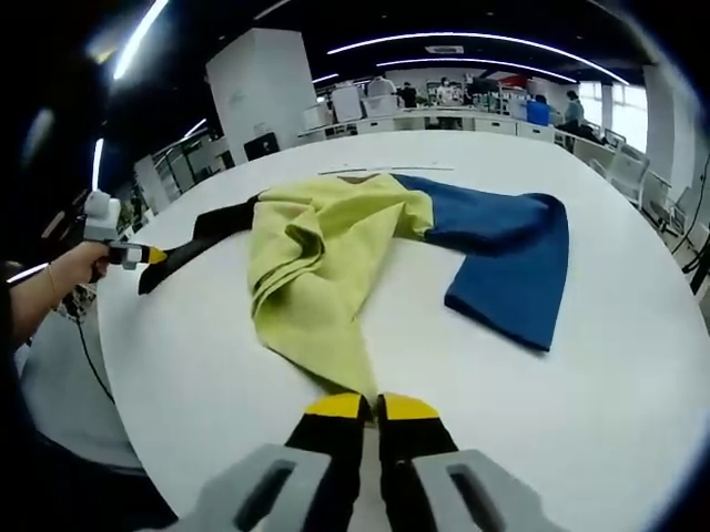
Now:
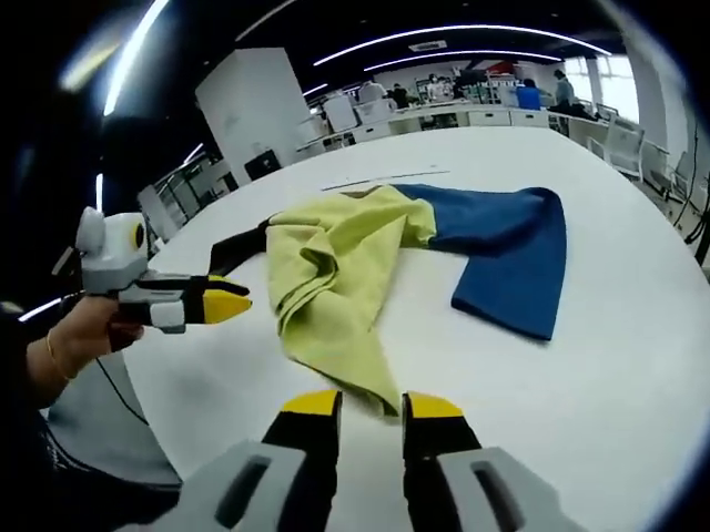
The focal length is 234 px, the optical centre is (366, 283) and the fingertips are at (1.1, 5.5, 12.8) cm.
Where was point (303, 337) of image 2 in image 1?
[278, 321]
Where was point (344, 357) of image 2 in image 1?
[321, 347]
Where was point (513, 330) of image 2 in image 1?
[508, 336]
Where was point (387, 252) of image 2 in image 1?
[379, 240]
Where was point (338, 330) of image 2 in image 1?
[318, 317]
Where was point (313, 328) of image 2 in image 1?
[290, 312]
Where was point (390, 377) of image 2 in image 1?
[370, 372]
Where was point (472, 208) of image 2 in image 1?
[472, 206]
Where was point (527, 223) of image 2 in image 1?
[529, 227]
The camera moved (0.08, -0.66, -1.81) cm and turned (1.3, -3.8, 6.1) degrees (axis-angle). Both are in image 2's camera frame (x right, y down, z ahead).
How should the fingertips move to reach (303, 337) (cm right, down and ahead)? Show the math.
Match in image 1: (278, 321)
Lens distortion: small
Corrected for the turn = (278, 321) rotated by (-1.3, 3.8, -6.1) degrees = (300, 334)
Disparity in x = 300 − 303 = -3 px, too small to triangulate
Depth by eye ≈ 19.4 cm
Right of the camera ≈ -5.5 cm
Down from the camera ≈ 4.7 cm
Offset = (right, down, depth) − fingertips = (-5.5, 4.7, 19.4) − (1.1, 5.5, 12.8) = (-6.6, -0.8, 6.6) cm
Between the fingers? no
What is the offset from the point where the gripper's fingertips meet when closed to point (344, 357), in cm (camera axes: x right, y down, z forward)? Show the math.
Match in image 1: (321, 347)
Lens distortion: small
Corrected for the turn = (321, 347) rotated by (-1.3, 3.8, -6.1) degrees = (344, 356)
Disparity in y = 356 − 357 = -1 px, too small to triangulate
Depth by eye ≈ 16.3 cm
Right of the camera ≈ -1.6 cm
Down from the camera ≈ 5.4 cm
Offset = (right, down, depth) − fingertips = (-1.6, 5.4, 16.3) − (1.1, 5.5, 12.8) = (-2.7, -0.1, 3.5) cm
Between the fingers? no
